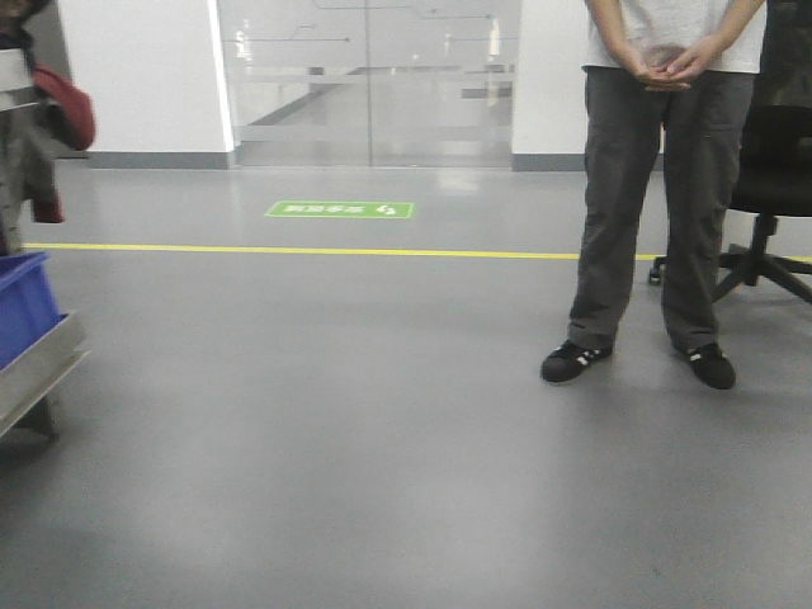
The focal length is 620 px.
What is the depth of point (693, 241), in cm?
158.9
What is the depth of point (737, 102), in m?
1.434
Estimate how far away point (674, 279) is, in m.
1.723
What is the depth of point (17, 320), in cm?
120.7
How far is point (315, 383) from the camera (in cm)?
179.0
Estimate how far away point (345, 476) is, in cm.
142.4
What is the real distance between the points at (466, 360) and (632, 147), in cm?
75.8
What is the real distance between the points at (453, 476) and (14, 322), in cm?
95.5
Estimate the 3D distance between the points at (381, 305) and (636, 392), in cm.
92.9
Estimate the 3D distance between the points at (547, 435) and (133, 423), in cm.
105.5
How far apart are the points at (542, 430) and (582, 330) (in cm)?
35.5
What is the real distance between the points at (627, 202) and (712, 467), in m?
0.682
